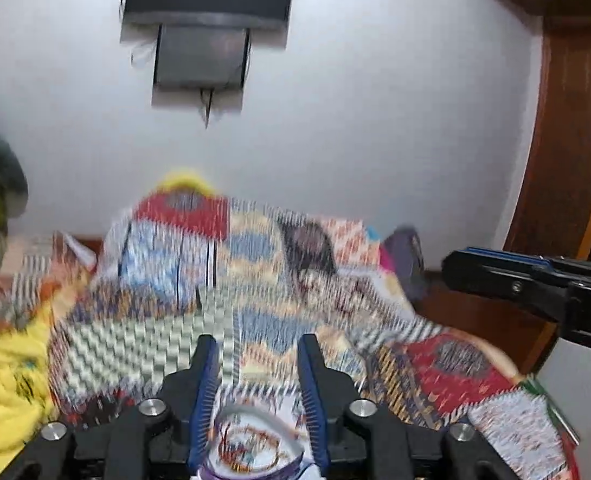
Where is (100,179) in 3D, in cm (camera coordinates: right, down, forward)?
(-93.4, -30.8, 139.8)

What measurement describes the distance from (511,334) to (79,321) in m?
2.142

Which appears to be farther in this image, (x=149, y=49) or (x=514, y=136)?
(x=514, y=136)

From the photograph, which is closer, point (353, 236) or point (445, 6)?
point (353, 236)

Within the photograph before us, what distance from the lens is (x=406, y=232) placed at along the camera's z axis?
1.781m

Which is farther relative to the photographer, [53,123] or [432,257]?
[432,257]

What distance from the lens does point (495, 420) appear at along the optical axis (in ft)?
1.062

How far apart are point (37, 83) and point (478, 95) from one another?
2393 mm

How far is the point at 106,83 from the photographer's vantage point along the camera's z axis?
1224 millimetres

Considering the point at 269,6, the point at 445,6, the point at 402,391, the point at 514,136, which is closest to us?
the point at 402,391

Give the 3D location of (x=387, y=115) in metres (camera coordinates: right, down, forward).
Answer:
(0.487, -0.648, 1.607)

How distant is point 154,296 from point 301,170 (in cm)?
117.2

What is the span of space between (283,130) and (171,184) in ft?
1.941

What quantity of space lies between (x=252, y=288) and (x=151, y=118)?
3.557ft

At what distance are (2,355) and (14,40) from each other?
1616mm

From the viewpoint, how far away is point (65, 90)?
1173mm

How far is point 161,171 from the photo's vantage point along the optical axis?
146.7 centimetres

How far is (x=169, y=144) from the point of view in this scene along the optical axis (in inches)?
56.15

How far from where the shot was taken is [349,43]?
1.413 metres

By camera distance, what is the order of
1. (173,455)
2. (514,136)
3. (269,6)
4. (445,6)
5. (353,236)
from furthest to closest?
1. (514,136)
2. (445,6)
3. (269,6)
4. (353,236)
5. (173,455)

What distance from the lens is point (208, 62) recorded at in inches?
49.29

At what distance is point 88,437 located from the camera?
0.062 m

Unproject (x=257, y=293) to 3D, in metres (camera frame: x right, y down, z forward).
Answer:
(-0.079, 0.113, 0.693)
